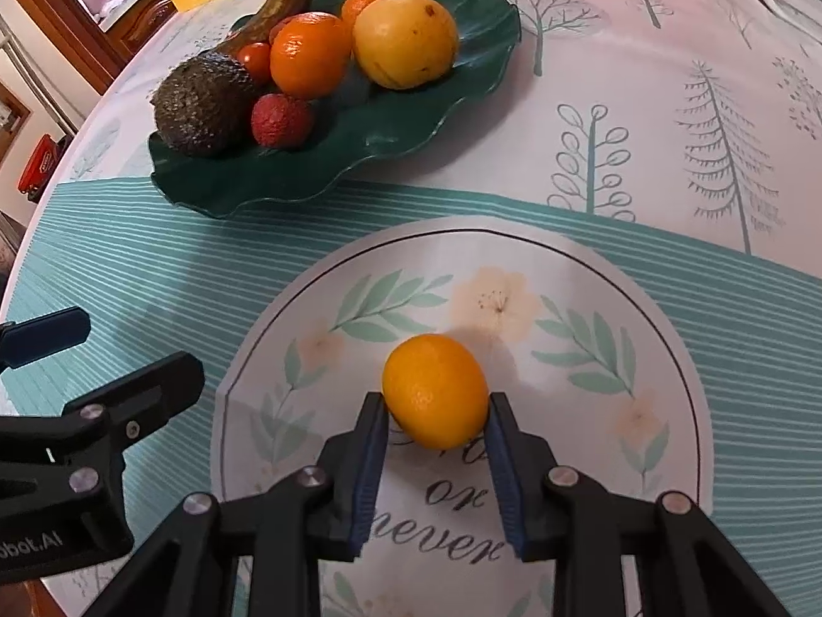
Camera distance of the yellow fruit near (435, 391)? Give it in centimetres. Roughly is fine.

10 cm

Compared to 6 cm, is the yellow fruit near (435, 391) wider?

no

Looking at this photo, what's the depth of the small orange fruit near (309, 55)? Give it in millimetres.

142 mm

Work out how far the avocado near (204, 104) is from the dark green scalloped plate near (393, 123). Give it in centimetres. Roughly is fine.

10 cm

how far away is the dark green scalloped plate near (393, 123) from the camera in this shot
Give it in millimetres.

168 mm

